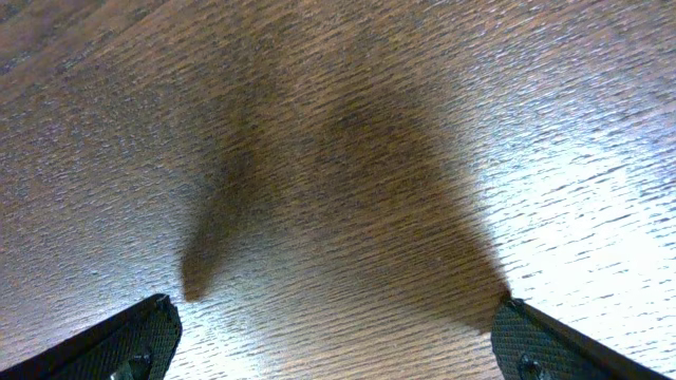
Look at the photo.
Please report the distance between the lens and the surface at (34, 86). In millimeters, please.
Around 84 millimeters.

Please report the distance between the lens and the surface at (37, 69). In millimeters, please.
Around 82 millimeters.

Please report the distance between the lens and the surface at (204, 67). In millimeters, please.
Around 79 millimeters.

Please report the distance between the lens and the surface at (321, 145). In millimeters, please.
Around 84 millimeters.

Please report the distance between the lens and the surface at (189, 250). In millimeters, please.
Around 96 millimeters.

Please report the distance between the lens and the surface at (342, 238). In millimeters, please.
Around 92 millimeters.

